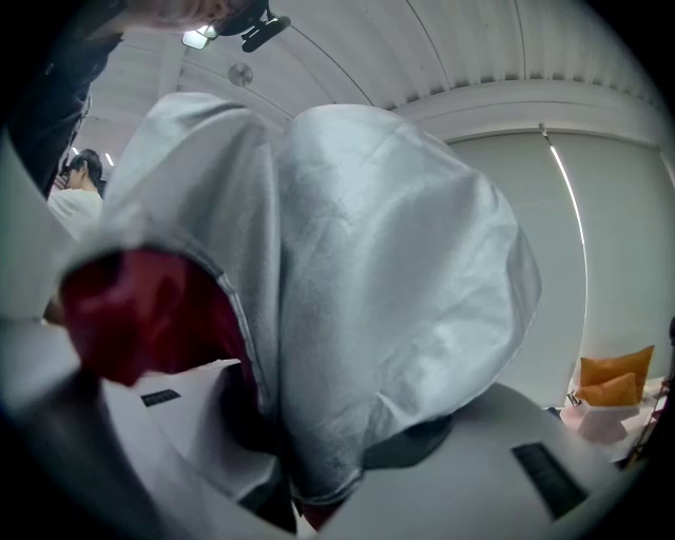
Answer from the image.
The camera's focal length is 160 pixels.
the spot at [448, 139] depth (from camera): 103.4 cm.
